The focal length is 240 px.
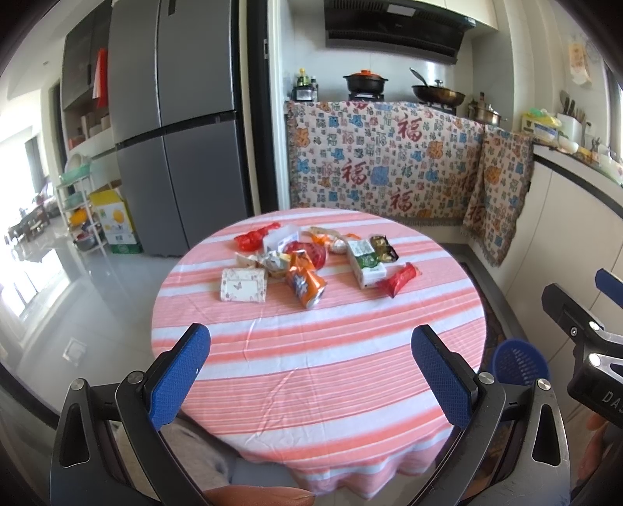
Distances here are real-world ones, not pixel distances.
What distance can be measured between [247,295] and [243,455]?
0.259 meters

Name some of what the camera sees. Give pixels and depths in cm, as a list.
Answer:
- grey fridge [179, 128]: 86.2 cm
- pink striped cloth [312, 350]: 32.7 cm
- white printed box [243, 286]: 40.4 cm
- red wrapper [399, 278]: 40.5 cm
- crushed orange can [305, 284]: 36.5 cm
- white-green carton [366, 263]: 43.3 cm

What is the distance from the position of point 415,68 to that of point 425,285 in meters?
1.461

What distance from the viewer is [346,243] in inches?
19.88

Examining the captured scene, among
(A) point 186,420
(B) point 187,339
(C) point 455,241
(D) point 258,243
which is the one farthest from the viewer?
(C) point 455,241

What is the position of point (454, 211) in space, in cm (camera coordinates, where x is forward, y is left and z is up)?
(106.2, -73.5, 24.8)

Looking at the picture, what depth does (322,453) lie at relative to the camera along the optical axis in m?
0.207

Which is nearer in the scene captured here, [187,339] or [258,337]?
[187,339]

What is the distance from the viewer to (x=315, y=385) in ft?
0.923

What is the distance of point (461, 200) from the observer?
3.353ft

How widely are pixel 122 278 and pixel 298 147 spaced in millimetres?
1316

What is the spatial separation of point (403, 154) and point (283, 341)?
3.053ft

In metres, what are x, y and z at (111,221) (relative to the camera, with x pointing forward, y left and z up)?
(1.241, 1.368, 0.264)

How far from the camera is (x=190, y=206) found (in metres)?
1.093

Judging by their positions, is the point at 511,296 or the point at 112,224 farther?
the point at 112,224

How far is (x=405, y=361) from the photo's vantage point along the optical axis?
0.305 m

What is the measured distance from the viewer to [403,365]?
0.979 ft

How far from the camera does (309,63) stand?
111.3 centimetres
